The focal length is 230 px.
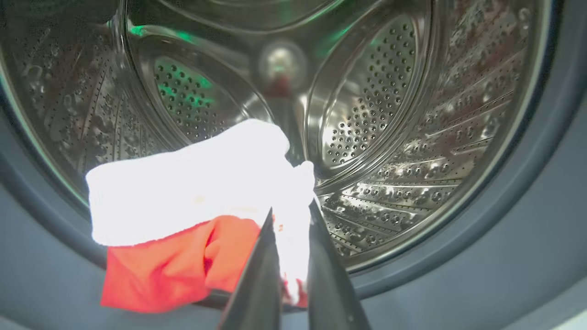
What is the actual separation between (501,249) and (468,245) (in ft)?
0.058

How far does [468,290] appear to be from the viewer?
118mm

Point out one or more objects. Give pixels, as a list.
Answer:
- steel drum (375, 114)

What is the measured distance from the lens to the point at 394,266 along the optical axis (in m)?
0.161

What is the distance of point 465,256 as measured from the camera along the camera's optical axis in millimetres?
127

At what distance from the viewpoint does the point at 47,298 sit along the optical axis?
0.393 feet

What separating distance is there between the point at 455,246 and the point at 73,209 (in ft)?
0.828

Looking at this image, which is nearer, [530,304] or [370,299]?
[530,304]

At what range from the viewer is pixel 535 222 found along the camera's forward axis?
0.097 meters

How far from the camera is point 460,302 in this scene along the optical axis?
12.0cm

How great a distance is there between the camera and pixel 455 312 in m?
0.120

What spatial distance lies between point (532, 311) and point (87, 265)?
0.250 metres

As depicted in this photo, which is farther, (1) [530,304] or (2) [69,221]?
(2) [69,221]

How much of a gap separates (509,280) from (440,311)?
4.3 centimetres

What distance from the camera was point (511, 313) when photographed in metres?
0.099

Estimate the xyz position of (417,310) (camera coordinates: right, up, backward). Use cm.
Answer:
(7.7, -9.3, -13.7)

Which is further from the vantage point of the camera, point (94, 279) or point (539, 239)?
point (94, 279)

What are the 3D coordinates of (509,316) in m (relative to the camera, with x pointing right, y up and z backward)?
(0.102, -0.073, -0.099)
